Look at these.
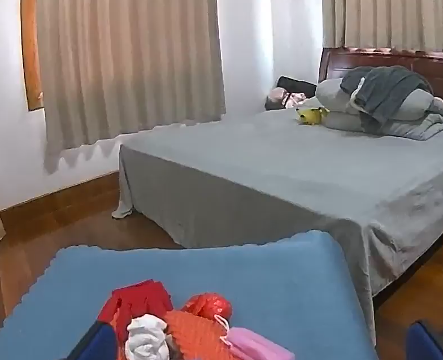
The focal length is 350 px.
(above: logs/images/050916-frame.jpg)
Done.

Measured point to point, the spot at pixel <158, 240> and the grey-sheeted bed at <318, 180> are 1.07 metres apart.
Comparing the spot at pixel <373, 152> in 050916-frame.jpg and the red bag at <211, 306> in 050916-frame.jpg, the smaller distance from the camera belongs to the red bag at <211, 306> in 050916-frame.jpg.
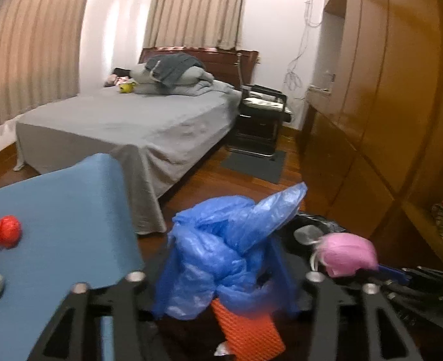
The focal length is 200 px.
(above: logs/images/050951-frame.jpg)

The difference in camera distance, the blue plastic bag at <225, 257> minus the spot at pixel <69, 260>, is -0.09 metres.
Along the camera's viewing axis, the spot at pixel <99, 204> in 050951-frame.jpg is 0.31 metres out.
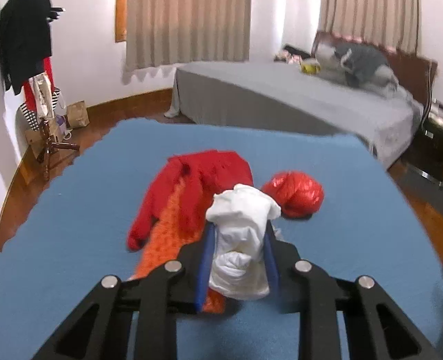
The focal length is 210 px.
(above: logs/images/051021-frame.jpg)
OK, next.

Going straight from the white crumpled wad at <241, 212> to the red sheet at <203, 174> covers 0.09 metres.
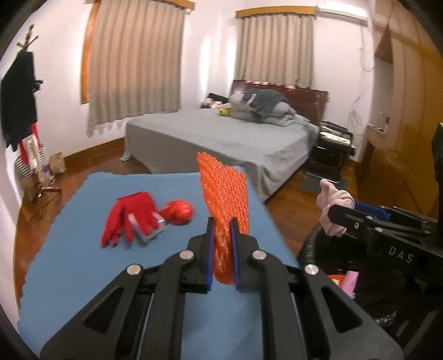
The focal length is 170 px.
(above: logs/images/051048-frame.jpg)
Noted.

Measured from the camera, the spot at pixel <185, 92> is 2.76 metres away.
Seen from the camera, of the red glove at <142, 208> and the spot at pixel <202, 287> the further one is the red glove at <142, 208>.
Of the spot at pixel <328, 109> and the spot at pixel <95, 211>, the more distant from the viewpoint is the spot at pixel <328, 109>.
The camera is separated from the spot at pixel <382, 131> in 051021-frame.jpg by 0.71 metres.
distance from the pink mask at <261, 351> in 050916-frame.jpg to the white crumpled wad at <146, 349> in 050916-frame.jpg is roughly 0.14 metres
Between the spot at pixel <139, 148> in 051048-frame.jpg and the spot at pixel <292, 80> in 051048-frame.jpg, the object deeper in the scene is the spot at pixel <292, 80> in 051048-frame.jpg.
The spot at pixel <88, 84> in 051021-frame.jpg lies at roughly 1.73 metres from the camera.
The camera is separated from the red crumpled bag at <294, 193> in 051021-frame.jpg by 0.22 metres.
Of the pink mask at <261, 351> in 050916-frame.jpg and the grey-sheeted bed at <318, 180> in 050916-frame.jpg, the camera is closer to the pink mask.
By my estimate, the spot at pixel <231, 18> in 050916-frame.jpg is 3.05 metres from the camera.
